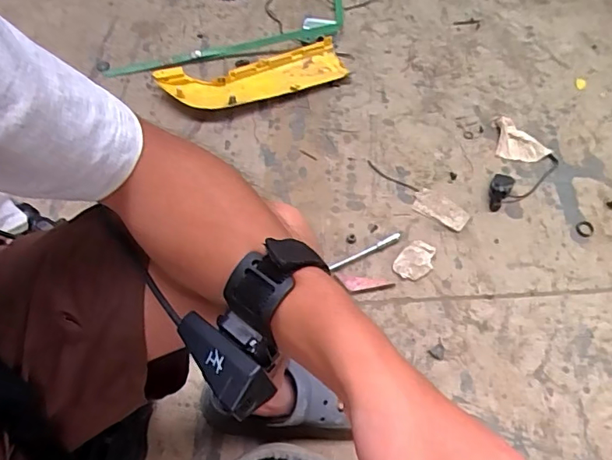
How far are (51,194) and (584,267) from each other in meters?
0.862

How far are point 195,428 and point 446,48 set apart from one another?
2.943 feet

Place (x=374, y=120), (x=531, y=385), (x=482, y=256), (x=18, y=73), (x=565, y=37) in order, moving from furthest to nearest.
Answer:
(x=565, y=37) > (x=374, y=120) > (x=482, y=256) > (x=531, y=385) > (x=18, y=73)

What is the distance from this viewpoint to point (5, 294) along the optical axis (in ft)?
1.341

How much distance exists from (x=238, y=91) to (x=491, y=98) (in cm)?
52.1

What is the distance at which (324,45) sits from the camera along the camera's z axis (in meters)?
1.047

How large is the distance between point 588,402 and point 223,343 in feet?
2.329

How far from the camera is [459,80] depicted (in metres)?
1.060

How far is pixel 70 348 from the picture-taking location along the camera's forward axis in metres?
0.408

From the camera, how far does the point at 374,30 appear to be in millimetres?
1103

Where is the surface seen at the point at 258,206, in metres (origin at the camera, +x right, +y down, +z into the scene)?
(-0.030, -0.015, 0.320)

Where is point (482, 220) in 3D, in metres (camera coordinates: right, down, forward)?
(0.320, -0.018, 0.916)

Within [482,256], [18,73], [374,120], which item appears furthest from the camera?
[374,120]

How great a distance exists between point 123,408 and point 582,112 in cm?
100.9

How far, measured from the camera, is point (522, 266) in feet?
2.901

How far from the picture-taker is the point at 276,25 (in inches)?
42.40

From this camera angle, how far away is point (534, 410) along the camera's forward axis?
77.1cm

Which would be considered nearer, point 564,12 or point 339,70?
point 339,70

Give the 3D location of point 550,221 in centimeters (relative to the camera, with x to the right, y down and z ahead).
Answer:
(44.8, -1.6, 92.5)

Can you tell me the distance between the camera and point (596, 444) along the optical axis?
29.63 inches

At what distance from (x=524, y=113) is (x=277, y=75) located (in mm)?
510

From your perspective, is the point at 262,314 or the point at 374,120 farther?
the point at 374,120
